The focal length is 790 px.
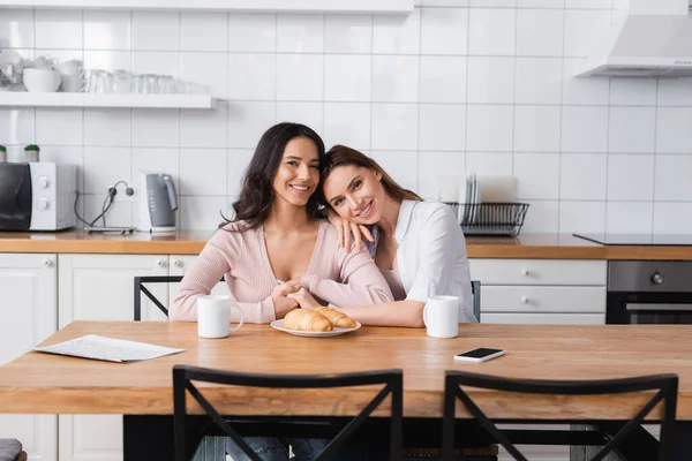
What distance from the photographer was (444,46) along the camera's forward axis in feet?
12.6

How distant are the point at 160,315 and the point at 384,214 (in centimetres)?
134

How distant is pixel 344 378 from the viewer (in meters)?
1.24

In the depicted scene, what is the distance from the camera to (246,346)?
5.69 ft

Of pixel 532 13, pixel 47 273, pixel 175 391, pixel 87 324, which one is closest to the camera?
pixel 175 391

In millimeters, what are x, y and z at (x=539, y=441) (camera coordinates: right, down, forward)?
(432, 474, 1778)

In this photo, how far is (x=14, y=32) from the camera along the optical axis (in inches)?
150

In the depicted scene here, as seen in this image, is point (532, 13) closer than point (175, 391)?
No

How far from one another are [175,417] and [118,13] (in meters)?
2.92

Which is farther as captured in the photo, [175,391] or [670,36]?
[670,36]

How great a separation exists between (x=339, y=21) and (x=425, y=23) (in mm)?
412

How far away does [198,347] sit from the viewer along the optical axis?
1729 mm

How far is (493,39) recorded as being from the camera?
384cm

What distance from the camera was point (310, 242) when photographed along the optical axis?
236cm

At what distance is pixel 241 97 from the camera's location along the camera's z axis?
151 inches

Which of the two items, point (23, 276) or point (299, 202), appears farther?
point (23, 276)

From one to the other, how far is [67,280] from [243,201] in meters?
1.22

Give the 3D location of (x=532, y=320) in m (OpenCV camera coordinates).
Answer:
(0.77, 0.37, 3.27)

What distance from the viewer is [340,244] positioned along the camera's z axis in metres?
2.30

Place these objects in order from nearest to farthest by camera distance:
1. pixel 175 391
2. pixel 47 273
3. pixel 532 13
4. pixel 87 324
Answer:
pixel 175 391, pixel 87 324, pixel 47 273, pixel 532 13

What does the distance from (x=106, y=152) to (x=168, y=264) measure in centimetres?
90

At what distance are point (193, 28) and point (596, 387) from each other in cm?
306

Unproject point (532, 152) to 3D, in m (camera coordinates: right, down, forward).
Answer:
(0.91, -0.38, 3.88)
